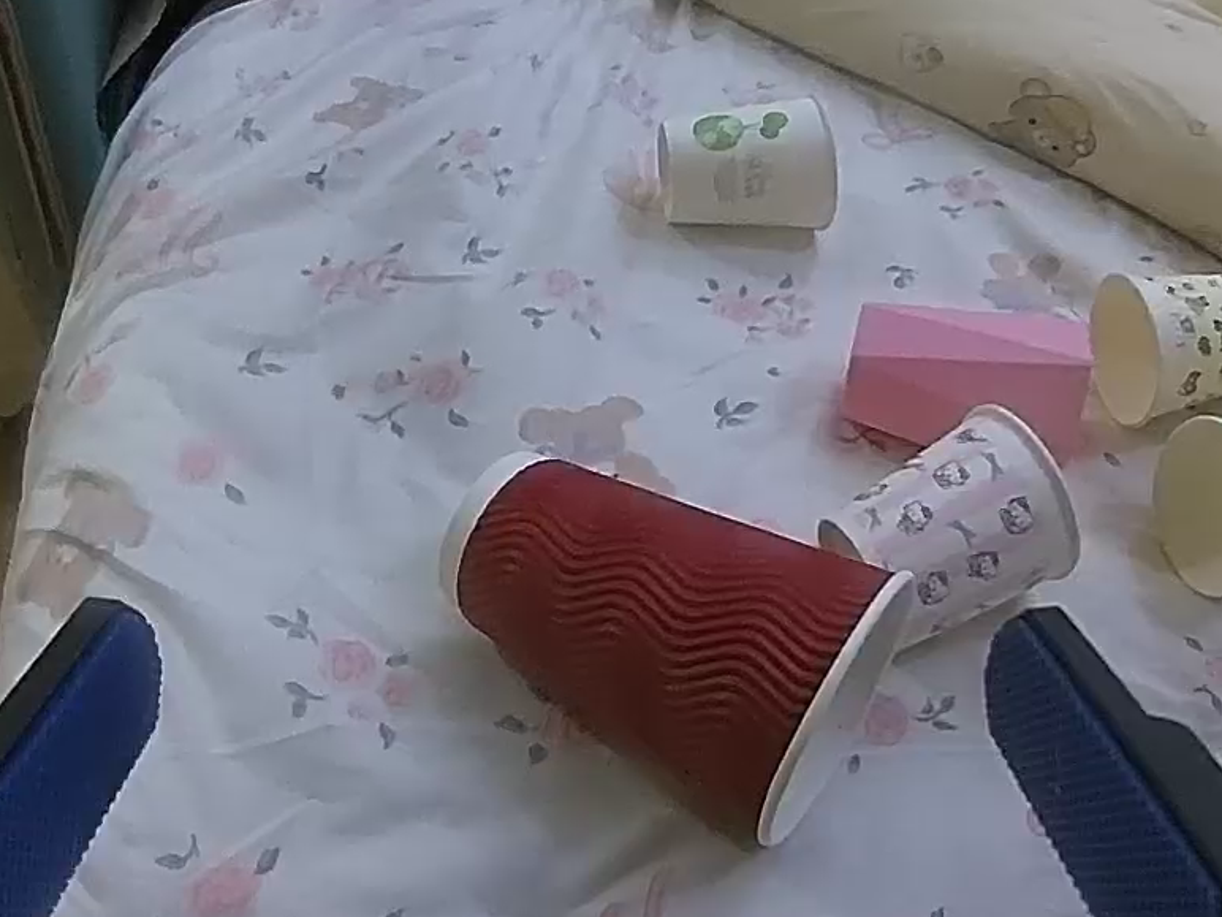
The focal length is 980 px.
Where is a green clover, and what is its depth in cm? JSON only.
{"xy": [747, 165], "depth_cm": 44.8}
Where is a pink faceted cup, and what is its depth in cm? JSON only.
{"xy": [961, 371], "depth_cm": 34.6}
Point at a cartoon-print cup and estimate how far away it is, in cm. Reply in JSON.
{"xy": [1183, 347], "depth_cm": 34.6}
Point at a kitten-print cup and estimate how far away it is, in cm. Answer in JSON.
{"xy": [961, 529], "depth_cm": 28.1}
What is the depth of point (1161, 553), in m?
0.333
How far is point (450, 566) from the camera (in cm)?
29.3
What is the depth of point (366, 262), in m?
0.439
